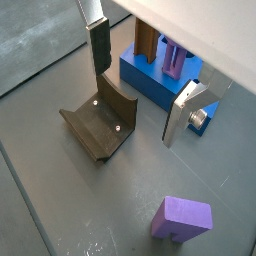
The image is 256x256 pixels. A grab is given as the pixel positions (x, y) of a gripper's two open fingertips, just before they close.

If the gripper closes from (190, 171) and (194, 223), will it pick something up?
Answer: No

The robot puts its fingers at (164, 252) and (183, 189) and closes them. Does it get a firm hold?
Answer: Yes

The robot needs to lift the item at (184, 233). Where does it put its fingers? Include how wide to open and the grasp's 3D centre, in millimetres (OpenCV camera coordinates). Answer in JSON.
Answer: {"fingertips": [[179, 197], [180, 244]], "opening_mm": 43, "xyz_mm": [71, 89, 200]}

